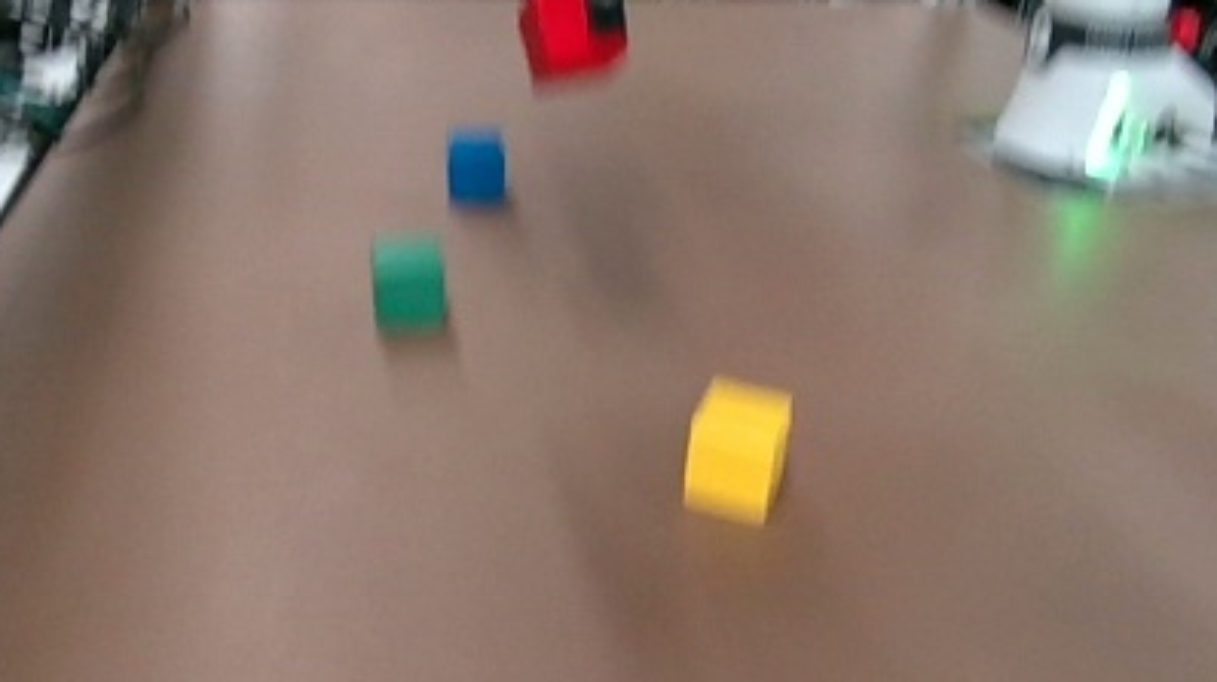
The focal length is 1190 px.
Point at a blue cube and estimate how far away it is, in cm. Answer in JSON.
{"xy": [478, 166], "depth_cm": 103.4}
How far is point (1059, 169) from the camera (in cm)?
112.6
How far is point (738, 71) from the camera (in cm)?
141.0
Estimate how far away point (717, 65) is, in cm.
143.3
